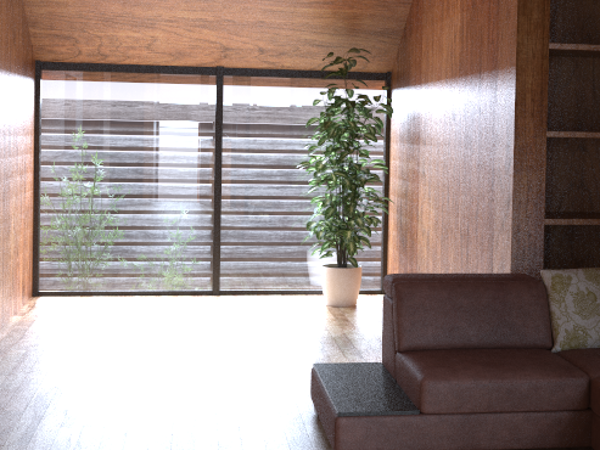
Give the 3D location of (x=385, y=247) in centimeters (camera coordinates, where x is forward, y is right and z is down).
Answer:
(756, 60, 16)

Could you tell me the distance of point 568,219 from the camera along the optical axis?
459cm

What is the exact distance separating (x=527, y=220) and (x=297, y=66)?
10.3 feet

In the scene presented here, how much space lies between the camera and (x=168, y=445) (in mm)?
3978

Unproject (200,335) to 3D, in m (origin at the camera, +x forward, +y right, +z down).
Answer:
(6.06, -0.54, 0.60)

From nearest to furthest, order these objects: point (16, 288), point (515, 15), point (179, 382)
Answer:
point (515, 15), point (179, 382), point (16, 288)

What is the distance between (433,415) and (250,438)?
28.9 inches

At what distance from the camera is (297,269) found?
7.55m

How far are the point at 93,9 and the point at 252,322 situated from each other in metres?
2.18

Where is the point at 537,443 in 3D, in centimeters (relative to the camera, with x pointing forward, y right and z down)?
(378, 83, 77)

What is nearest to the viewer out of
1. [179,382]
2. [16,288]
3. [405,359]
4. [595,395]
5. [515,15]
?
[595,395]

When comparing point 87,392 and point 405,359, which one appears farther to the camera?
point 87,392

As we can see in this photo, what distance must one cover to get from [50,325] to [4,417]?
200cm

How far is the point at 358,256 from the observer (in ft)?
24.9

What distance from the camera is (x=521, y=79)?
4.51 metres

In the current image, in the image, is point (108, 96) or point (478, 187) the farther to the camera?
point (108, 96)

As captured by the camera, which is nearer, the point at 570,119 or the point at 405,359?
the point at 405,359

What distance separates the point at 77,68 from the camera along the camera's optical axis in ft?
23.9

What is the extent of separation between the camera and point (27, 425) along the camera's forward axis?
4252mm

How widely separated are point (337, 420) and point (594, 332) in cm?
114

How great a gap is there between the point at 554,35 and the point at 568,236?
950 mm

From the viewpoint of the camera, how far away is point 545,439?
378cm

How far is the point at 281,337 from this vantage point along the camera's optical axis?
6003mm
